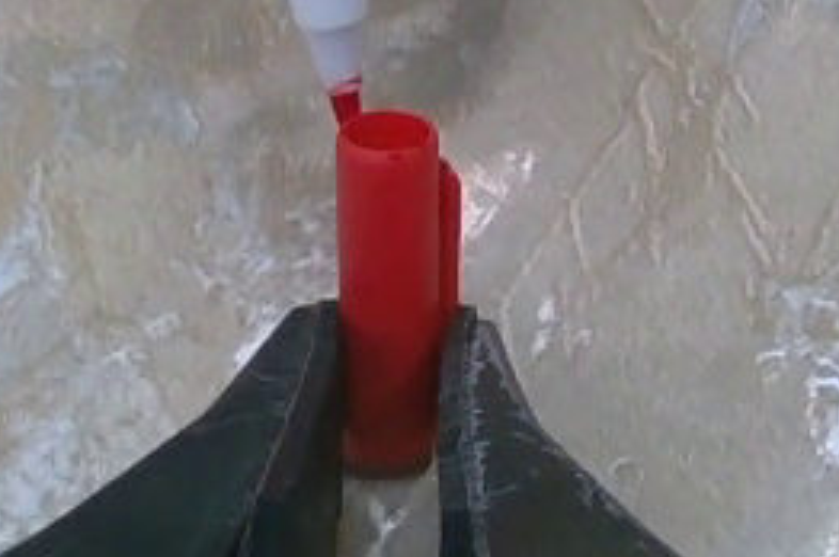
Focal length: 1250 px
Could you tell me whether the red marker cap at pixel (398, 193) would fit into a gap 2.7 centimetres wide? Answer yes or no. Yes
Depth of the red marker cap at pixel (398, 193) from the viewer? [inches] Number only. 5.1
